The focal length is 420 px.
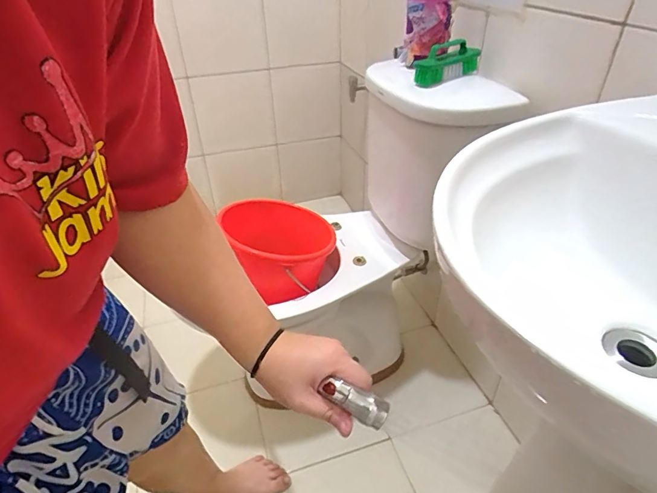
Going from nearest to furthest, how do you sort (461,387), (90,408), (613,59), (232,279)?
(232,279)
(90,408)
(613,59)
(461,387)

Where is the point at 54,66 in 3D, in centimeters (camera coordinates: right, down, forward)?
(-11.6, -7.6, 18.0)

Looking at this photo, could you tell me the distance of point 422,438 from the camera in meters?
1.04

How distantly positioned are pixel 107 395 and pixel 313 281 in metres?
0.48

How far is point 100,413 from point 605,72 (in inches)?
36.09

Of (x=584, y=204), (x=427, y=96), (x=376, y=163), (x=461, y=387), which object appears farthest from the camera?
(x=461, y=387)

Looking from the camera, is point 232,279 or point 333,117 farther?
point 333,117

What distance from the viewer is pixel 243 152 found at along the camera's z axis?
1.66 m

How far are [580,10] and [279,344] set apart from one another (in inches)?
25.57

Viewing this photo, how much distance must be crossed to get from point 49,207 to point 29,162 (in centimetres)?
2.7

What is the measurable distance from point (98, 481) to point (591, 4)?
0.87 meters

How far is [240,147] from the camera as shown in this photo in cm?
164.6

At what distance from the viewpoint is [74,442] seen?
1.377ft

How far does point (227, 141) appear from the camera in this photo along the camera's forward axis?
1.61m

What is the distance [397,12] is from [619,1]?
0.76 meters

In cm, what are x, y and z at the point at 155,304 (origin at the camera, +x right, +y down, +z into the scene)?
(-38.5, 12.8, 94.3)

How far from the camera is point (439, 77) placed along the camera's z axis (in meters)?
0.79

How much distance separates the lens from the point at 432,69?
0.79 meters

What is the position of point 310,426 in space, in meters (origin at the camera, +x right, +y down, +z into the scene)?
(-0.048, 0.467, 1.097)

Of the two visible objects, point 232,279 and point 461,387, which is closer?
point 232,279

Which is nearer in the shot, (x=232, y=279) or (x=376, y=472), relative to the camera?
(x=232, y=279)

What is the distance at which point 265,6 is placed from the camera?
1392mm

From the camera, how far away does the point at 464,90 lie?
0.81 metres
